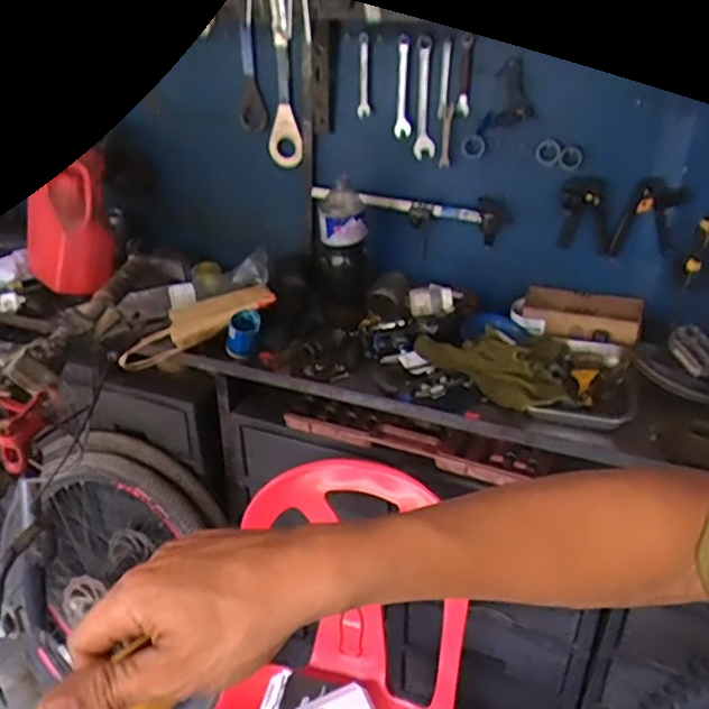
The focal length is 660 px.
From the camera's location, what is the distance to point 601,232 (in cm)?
125.4

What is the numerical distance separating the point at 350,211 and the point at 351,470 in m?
0.48

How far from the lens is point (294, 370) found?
1.22 metres

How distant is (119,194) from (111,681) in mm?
1525

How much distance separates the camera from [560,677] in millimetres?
1224

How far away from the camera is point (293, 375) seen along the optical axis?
48.07 inches

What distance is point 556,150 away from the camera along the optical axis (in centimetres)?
121.1

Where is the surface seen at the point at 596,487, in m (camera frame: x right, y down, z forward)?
(0.126, 0.069, 0.347)

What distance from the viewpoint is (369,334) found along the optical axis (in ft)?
4.08

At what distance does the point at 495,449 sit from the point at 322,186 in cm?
66.0

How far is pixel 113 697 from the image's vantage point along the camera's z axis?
302 mm

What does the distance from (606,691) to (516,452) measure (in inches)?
19.64

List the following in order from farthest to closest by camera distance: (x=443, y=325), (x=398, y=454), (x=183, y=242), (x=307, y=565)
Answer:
(x=183, y=242), (x=443, y=325), (x=398, y=454), (x=307, y=565)

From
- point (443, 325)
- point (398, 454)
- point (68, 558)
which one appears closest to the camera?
point (398, 454)

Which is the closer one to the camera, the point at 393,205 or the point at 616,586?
the point at 616,586

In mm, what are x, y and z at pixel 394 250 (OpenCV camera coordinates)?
(88, -230, 1471)

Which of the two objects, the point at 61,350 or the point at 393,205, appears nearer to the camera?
the point at 61,350

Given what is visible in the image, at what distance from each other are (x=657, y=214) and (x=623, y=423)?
431 millimetres

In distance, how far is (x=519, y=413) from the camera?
106.8 centimetres

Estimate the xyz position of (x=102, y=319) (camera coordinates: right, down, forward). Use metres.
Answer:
(-0.337, -0.047, 0.889)

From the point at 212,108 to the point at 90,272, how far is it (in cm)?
44.7

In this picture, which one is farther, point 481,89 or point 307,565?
point 481,89

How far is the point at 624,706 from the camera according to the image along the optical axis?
1.20m
